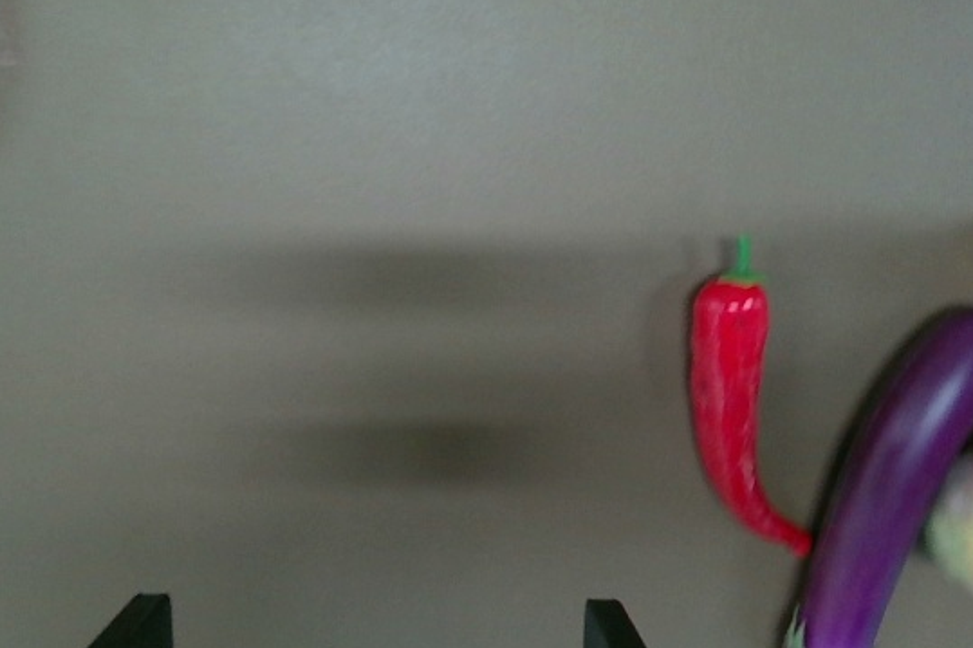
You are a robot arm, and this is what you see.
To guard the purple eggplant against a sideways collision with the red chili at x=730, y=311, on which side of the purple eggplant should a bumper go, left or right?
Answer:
left
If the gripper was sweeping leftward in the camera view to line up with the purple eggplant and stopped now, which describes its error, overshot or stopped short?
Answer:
overshot
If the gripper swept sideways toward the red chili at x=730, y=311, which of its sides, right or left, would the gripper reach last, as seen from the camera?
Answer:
right
